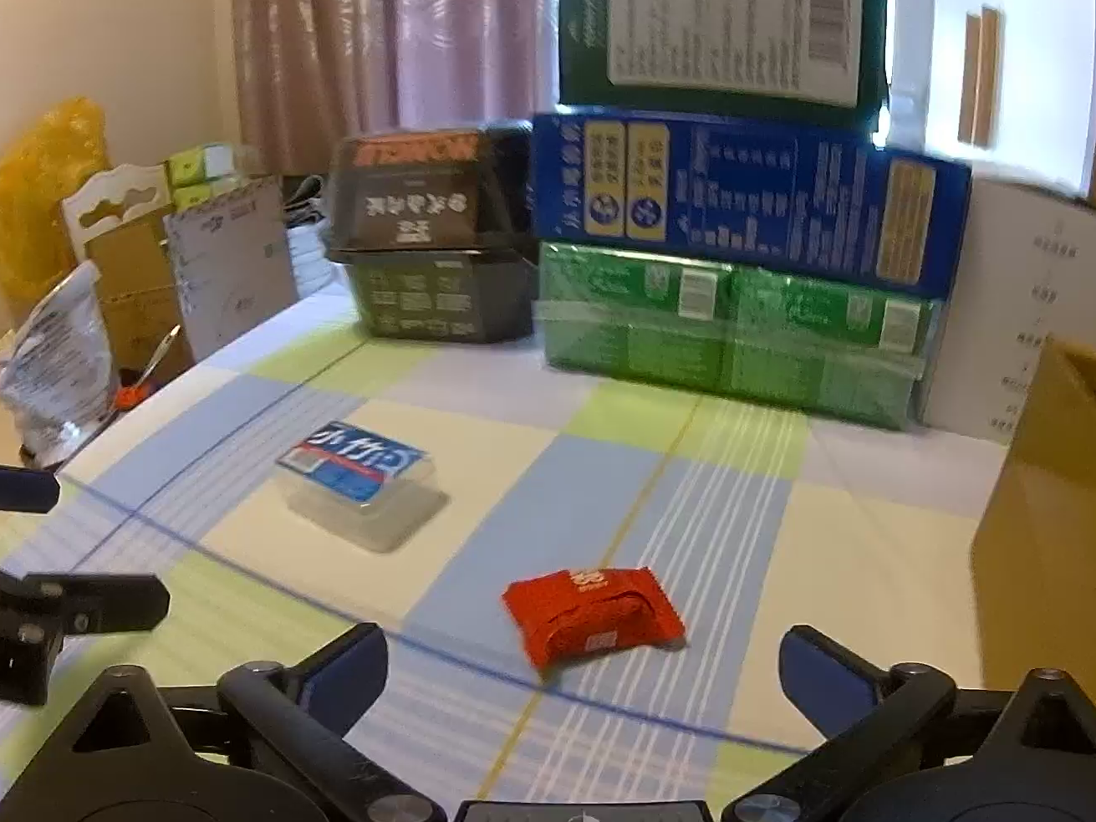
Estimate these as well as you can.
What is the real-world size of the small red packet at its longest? I make the small red packet about 6.2 centimeters.
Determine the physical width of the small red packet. About 3.4 centimeters, judging by the image.
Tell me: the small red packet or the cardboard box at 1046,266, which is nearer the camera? The small red packet is nearer.
